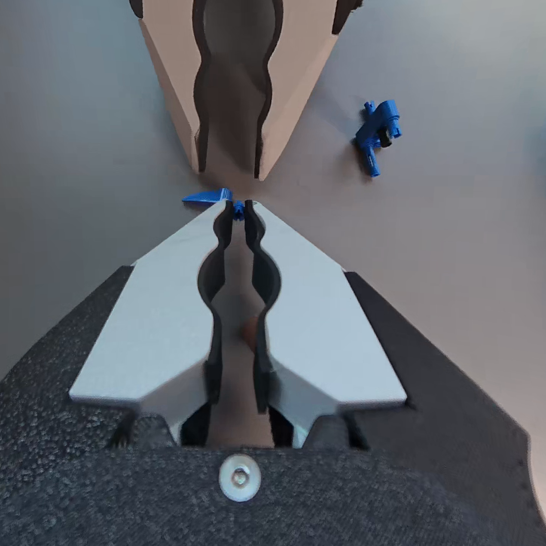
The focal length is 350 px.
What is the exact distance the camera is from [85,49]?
0.156 m

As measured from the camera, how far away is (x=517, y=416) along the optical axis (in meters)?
0.174

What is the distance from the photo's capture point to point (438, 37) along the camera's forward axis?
19.3 centimetres

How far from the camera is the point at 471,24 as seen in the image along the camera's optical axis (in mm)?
198

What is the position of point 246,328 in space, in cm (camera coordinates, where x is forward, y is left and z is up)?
(15.5, 1.3, -2.3)

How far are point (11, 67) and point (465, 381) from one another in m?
0.218

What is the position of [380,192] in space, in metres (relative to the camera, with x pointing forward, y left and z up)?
(0.176, -0.053, 0.042)

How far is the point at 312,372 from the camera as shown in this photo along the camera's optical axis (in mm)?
72

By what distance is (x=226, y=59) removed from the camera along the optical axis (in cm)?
16.9

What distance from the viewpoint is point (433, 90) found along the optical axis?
0.618ft

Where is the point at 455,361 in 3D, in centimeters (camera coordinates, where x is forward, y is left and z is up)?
(17.2, -8.1, -3.8)

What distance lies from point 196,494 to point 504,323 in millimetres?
174

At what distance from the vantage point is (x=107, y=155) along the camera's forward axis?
153 mm

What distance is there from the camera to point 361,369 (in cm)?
7.4
